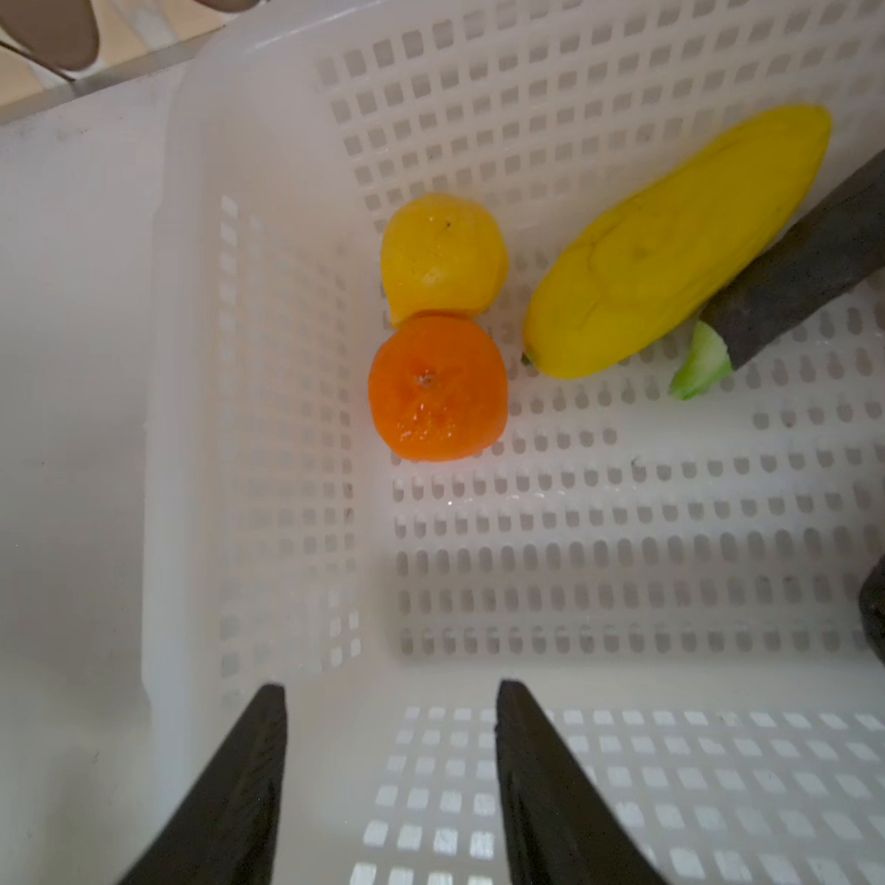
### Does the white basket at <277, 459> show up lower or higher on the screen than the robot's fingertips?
Higher

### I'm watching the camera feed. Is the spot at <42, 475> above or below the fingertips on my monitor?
Above

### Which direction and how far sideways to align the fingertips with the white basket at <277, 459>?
Left 4.0 cm

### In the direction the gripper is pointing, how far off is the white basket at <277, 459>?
9.9 cm

